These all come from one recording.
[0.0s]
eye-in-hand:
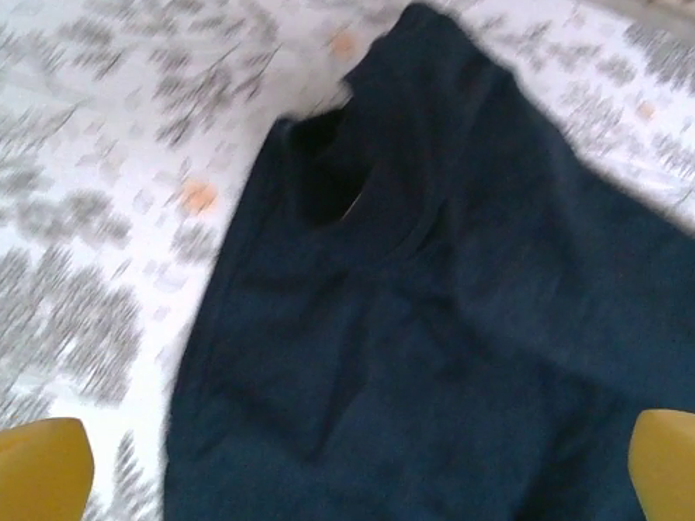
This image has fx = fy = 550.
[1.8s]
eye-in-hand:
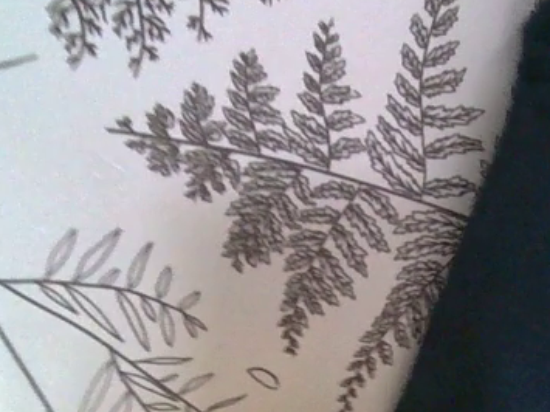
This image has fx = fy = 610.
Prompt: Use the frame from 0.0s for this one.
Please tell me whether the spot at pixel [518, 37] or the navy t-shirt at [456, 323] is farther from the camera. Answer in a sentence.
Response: My answer is the spot at pixel [518, 37].

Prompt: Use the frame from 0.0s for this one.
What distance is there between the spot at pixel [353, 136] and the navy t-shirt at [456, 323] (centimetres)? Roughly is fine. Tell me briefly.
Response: Close to 9 centimeters.

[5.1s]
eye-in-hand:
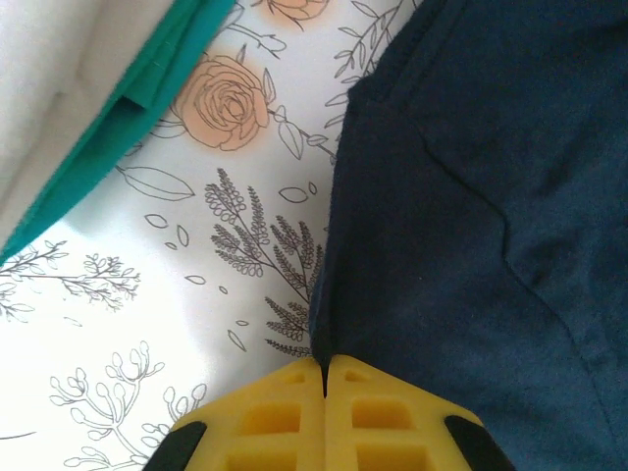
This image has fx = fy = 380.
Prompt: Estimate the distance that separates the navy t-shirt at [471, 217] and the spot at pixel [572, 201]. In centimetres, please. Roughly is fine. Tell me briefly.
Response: 3 centimeters or so.

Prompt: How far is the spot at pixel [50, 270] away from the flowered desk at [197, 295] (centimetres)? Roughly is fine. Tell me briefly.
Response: Roughly 4 centimeters.

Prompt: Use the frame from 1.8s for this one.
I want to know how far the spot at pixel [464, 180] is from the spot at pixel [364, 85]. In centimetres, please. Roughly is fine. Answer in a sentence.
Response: It's about 2 centimeters.

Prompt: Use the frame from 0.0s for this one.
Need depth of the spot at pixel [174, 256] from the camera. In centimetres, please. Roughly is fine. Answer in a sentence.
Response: That's 24 centimeters.

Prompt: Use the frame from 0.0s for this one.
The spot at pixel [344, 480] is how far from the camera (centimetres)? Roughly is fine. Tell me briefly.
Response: Roughly 22 centimeters.

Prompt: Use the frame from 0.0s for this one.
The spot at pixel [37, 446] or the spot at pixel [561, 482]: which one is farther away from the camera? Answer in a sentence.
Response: The spot at pixel [561, 482] is further.

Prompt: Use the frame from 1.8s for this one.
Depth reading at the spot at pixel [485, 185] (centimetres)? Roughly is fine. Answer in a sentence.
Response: I'd say 9 centimeters.

